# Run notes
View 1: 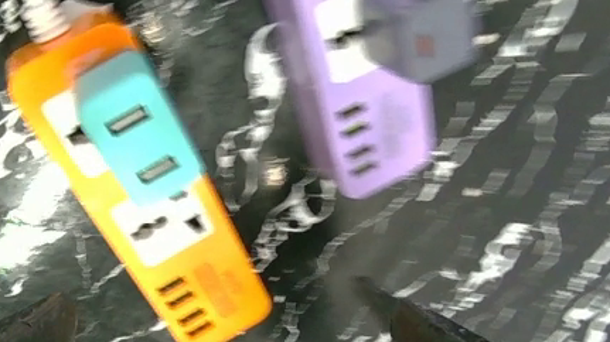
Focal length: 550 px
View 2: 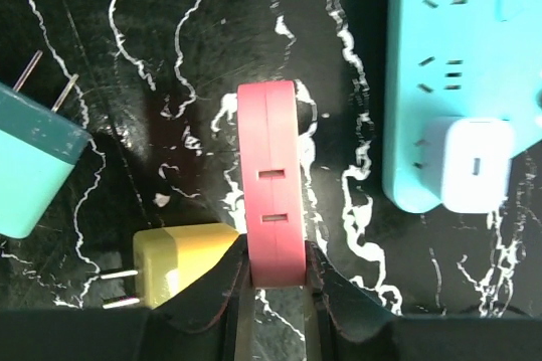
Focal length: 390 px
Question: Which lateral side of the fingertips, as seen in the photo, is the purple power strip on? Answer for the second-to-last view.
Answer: right

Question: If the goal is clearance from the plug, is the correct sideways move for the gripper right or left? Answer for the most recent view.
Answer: right

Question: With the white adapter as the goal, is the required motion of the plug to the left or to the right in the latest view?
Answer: right

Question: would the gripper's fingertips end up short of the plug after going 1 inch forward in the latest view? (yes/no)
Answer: No

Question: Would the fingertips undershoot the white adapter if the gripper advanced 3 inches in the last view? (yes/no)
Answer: No

